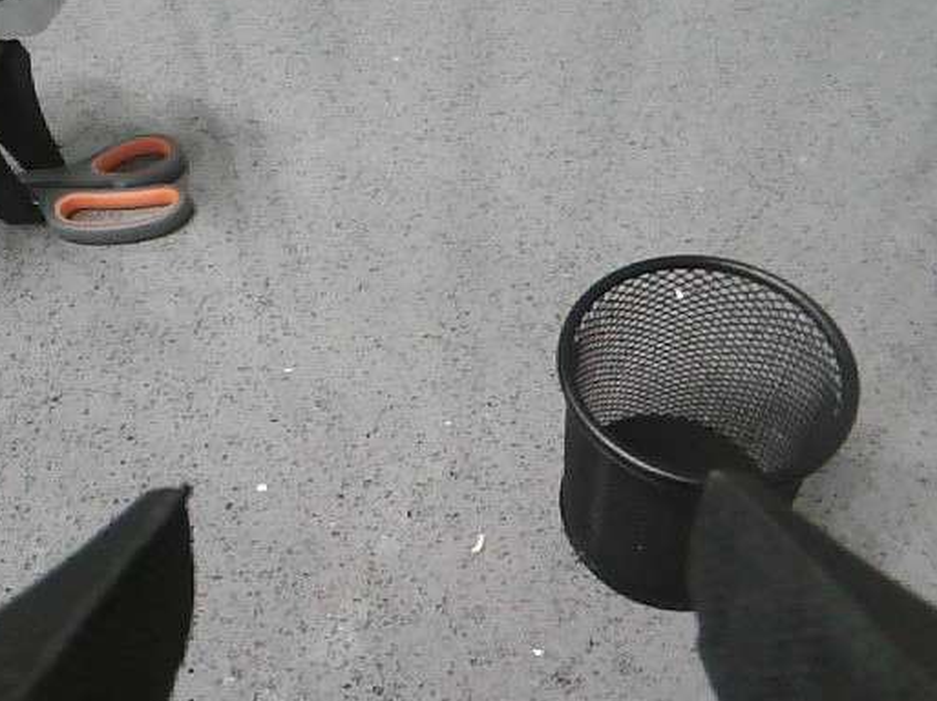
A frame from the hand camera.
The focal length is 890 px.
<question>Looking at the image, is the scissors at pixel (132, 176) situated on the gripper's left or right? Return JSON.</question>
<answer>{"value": "left"}</answer>
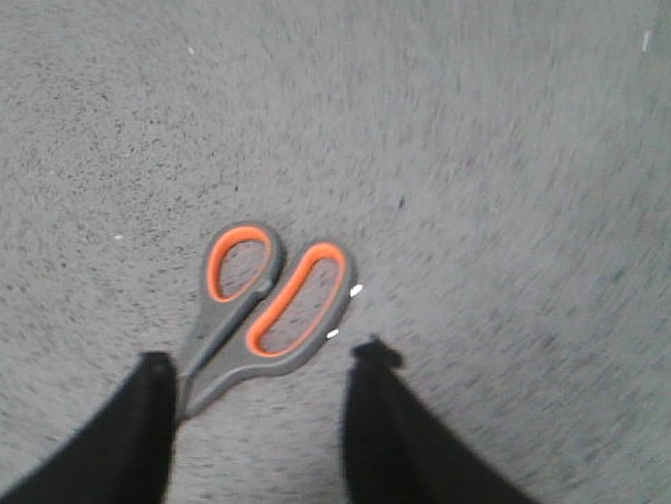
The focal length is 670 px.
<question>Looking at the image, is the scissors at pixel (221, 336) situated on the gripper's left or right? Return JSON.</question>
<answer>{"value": "left"}</answer>
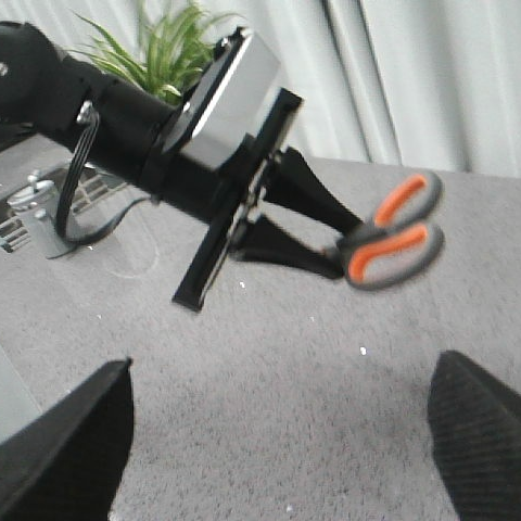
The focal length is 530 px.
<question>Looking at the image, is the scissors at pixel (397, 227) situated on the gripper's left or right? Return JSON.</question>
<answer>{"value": "right"}</answer>
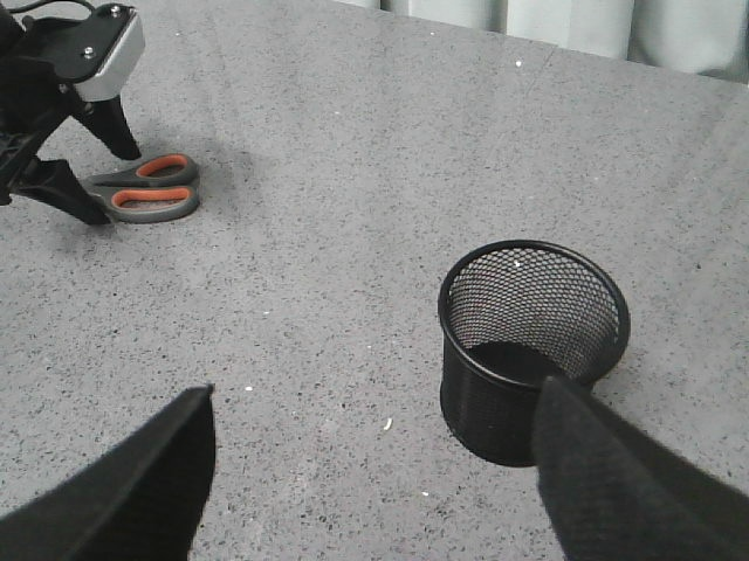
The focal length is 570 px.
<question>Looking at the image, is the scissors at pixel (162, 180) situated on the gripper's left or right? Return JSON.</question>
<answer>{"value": "left"}</answer>
